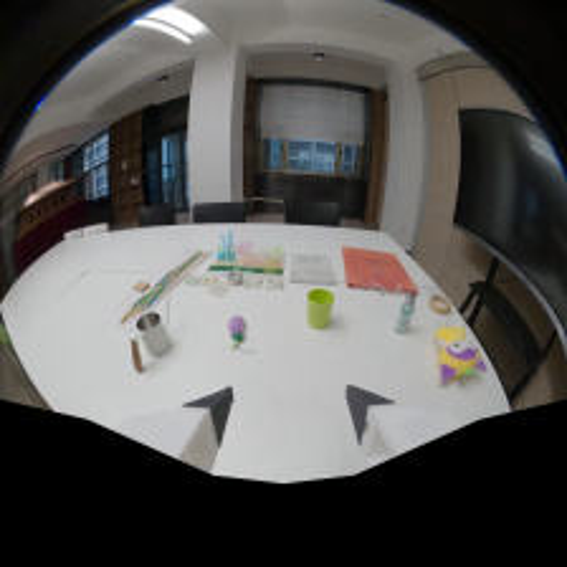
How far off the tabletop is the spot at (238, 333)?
0.021 metres

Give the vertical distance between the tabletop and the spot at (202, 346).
0.000 metres

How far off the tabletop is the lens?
0.410 metres

